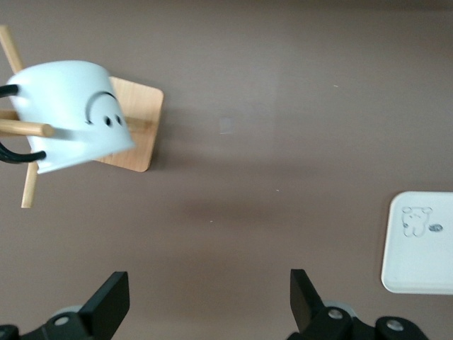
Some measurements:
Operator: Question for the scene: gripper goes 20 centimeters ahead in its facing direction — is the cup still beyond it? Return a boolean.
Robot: false
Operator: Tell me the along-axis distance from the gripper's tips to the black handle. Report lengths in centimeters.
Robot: 6.2
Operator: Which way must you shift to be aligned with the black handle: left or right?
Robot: left
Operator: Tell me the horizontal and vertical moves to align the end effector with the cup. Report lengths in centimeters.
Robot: left: 13.0 / up: 12.3
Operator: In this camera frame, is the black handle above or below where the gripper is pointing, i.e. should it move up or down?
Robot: up
